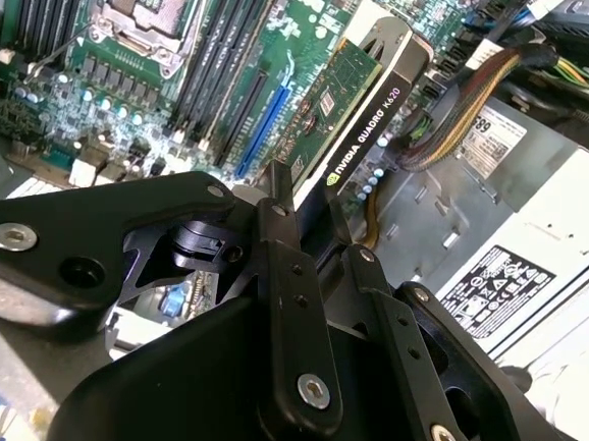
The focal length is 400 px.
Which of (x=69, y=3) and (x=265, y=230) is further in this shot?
(x=69, y=3)

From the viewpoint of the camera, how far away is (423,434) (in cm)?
6.4

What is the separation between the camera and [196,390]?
62 mm

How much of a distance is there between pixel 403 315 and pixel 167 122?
28.9 centimetres

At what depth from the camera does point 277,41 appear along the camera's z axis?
0.302m

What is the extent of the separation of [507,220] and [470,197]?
0.037 metres

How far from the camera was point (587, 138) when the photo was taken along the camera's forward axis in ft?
0.847

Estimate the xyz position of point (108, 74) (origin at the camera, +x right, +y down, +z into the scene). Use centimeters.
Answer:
(-14.6, -11.4, 30.8)

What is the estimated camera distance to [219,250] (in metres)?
0.111

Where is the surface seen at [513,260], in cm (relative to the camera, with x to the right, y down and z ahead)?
(12.8, 2.3, 23.9)

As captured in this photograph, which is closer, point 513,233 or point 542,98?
point 513,233

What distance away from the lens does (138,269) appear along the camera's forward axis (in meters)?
0.092

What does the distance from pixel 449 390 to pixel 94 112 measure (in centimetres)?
32.9

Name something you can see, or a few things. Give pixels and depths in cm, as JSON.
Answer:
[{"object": "gpu", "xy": [353, 106], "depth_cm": 13.6}]

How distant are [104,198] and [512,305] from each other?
0.255m

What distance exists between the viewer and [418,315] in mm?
111

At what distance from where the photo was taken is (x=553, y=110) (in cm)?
26.0

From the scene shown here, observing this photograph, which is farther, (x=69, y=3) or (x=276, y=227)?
(x=69, y=3)
